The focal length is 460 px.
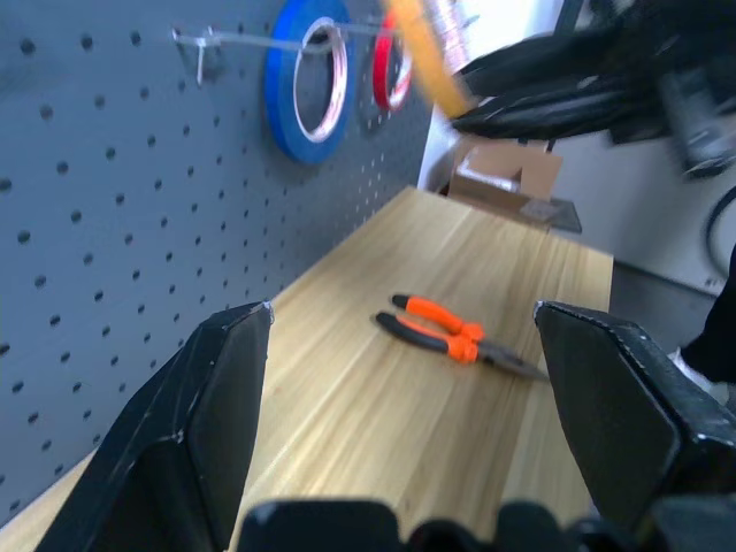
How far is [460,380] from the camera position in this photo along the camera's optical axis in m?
0.376

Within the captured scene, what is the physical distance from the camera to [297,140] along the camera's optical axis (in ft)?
1.096

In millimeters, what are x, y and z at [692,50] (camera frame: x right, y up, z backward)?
(108, 76, -148)

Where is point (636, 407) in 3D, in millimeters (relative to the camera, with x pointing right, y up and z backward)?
(42, -20, -69)

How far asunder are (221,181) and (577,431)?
264 mm

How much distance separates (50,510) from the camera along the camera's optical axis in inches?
9.96

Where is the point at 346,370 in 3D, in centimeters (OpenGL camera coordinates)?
(-1.7, -7.4, -36.5)

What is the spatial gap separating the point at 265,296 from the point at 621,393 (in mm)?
354

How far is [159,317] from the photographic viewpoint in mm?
290

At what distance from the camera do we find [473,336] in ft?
1.319

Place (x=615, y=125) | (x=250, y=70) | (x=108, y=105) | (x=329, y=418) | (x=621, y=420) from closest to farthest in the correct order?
(x=621, y=420) < (x=615, y=125) < (x=108, y=105) < (x=250, y=70) < (x=329, y=418)

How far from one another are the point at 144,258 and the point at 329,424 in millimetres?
167

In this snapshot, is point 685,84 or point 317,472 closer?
point 685,84

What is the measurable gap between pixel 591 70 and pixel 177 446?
0.191 metres

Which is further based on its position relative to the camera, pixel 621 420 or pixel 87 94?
pixel 87 94

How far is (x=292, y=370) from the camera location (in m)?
0.356

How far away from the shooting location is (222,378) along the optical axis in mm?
74

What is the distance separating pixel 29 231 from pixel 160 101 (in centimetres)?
8.9

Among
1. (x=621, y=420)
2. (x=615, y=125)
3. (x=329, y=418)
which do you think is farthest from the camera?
(x=329, y=418)

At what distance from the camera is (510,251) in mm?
561

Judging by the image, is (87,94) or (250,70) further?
(250,70)

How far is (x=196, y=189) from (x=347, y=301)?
0.194 m

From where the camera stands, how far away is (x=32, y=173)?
188 millimetres
